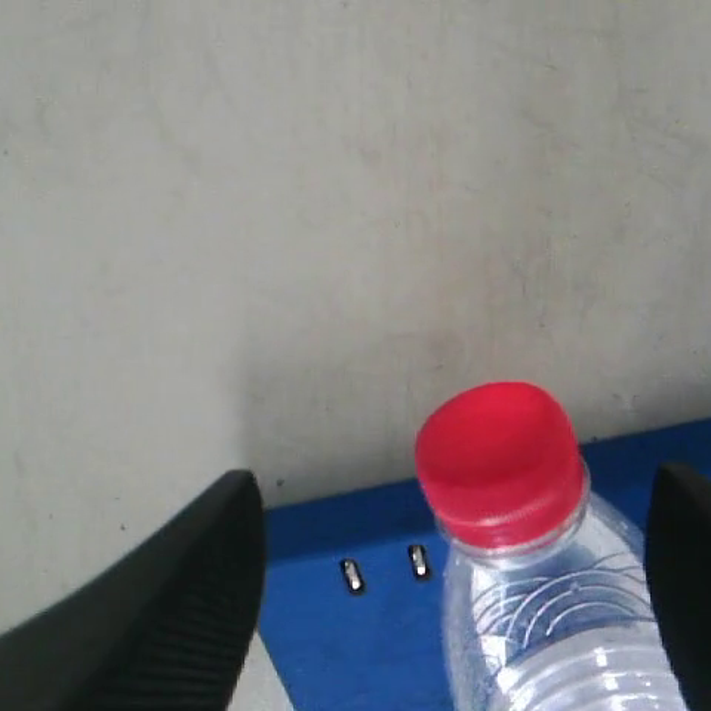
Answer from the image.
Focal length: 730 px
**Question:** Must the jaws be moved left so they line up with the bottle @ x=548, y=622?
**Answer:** no

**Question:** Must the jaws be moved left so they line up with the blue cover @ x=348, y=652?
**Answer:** yes

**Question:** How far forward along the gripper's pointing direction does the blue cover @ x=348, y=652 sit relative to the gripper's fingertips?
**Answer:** 6.8 cm

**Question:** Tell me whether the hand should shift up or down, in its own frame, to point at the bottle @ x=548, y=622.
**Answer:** down

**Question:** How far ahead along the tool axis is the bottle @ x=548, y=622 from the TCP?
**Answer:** 2.2 cm

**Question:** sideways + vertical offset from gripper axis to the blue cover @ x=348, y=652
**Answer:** 3.1 cm left and 9.4 cm down

